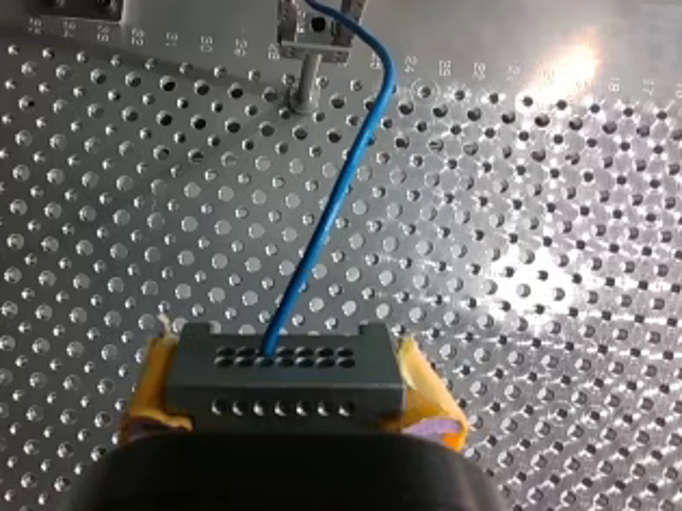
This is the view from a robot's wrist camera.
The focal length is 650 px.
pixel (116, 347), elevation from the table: 0.0 centimeters
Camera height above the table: 38.6 centimeters
